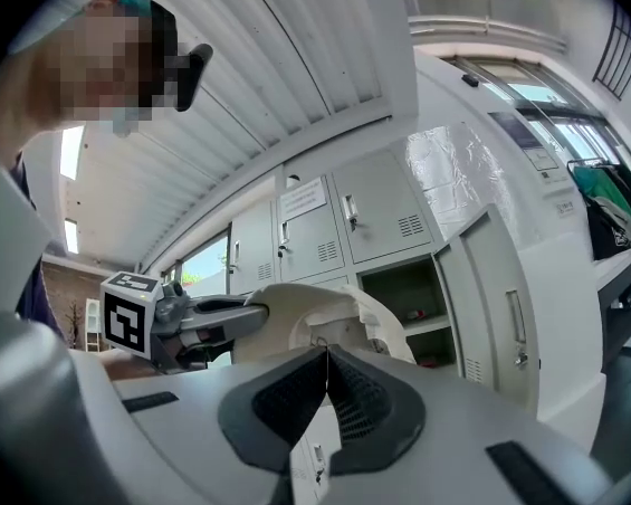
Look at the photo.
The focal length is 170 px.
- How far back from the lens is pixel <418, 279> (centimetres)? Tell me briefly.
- From the viewpoint of this photo, pixel <418, 279> is 75.3 cm away.
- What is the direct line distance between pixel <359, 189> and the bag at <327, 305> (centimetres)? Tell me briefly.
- A string stretched from pixel <359, 189> to the bag at <327, 305> would measure 52.0 cm.
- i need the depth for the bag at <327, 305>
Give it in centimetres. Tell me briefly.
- Measured from the camera, the bag at <327, 305> is 21.5 cm away.
